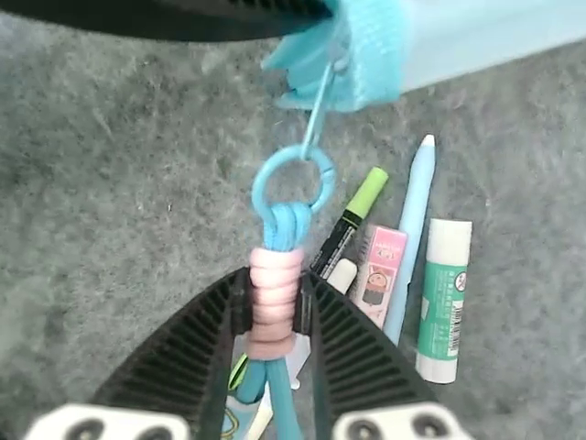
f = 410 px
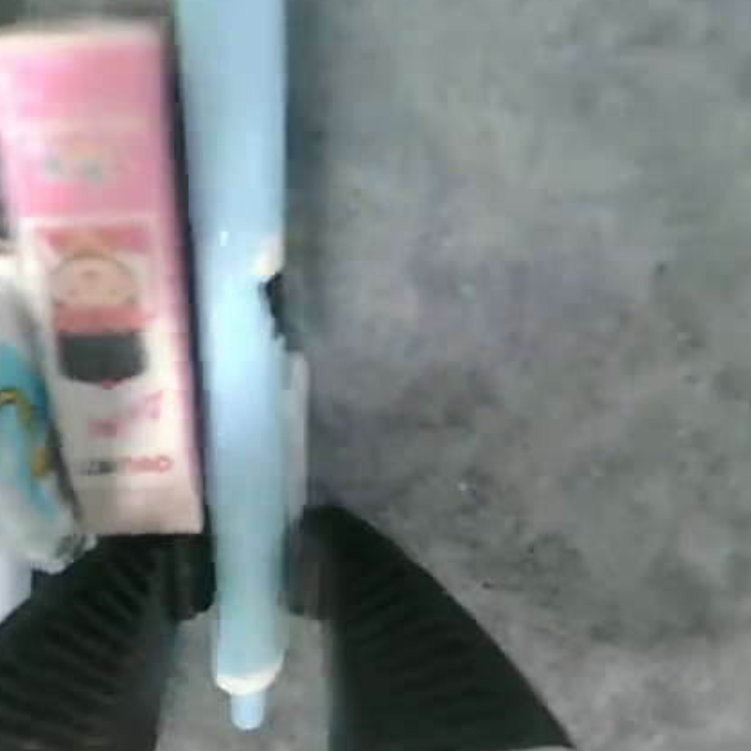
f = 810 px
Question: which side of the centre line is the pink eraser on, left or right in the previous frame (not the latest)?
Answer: right

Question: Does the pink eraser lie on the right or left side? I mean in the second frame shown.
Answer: left

